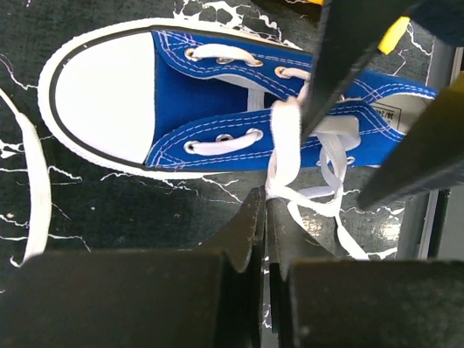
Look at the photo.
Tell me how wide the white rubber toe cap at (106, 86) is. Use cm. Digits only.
4.5
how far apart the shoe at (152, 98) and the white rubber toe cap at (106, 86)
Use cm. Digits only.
2.3
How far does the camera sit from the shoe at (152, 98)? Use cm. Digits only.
17.1
